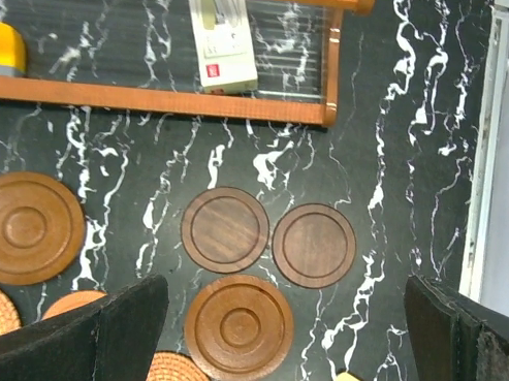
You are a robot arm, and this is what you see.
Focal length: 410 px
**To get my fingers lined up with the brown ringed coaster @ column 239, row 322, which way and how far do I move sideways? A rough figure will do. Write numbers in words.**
Left by fifty-nine millimetres.

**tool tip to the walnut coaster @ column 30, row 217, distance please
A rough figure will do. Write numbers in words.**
Three hundred fifty-five millimetres.

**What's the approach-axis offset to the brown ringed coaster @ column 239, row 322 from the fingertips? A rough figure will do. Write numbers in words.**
One hundred fourteen millimetres.

